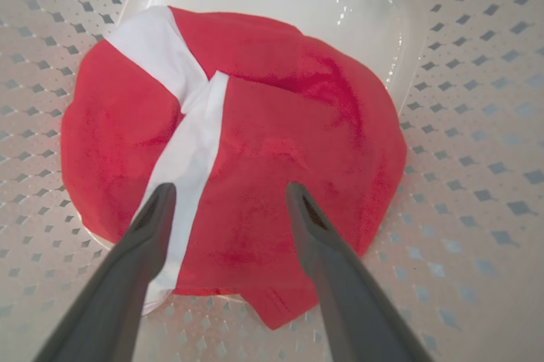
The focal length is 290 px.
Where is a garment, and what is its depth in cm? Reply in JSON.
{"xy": [223, 107], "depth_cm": 14.5}
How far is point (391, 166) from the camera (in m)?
0.143
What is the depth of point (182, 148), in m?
0.151
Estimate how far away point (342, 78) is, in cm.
14.8
